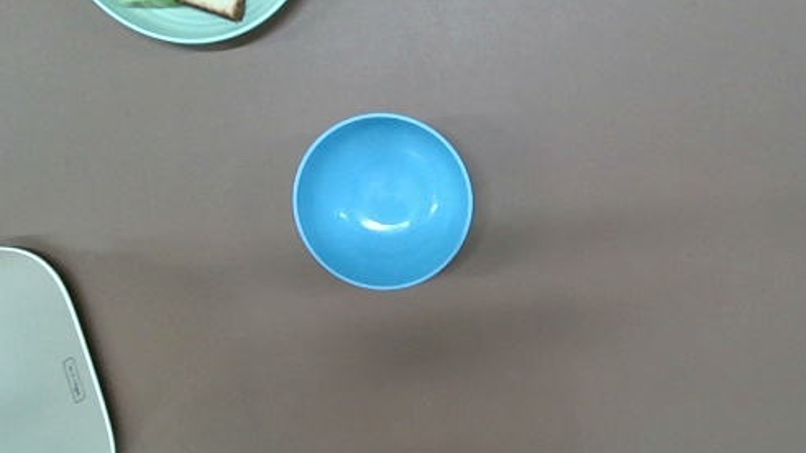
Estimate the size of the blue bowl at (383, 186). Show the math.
Real span ≈ 13.4 cm
Opposite edges: (294, 201), (471, 201)
Apparent span = 471 − 294 = 177 px
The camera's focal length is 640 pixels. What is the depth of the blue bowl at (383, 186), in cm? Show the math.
Depth = focal length × real span ÷ apparent span = 640 × 13.4 ÷ 177 = 48.5 cm
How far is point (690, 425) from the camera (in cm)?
57.2
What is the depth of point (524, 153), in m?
0.52
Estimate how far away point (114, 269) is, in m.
0.54
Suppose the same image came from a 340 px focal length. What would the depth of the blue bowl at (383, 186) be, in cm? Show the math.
Depth = focal length × real span ÷ apparent span = 340 × 13.4 ÷ 177 = 25.7 cm
